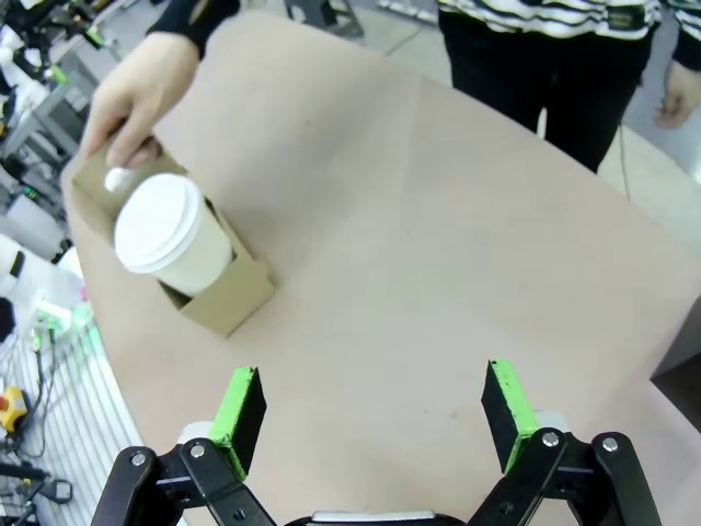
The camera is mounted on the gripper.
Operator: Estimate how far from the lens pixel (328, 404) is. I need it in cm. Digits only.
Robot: 37
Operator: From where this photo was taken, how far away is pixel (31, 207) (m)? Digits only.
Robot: 1.75
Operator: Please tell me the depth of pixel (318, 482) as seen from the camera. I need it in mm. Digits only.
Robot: 343
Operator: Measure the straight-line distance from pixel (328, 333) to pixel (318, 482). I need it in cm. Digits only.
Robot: 15
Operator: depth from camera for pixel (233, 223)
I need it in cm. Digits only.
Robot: 50
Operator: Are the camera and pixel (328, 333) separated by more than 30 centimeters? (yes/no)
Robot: yes
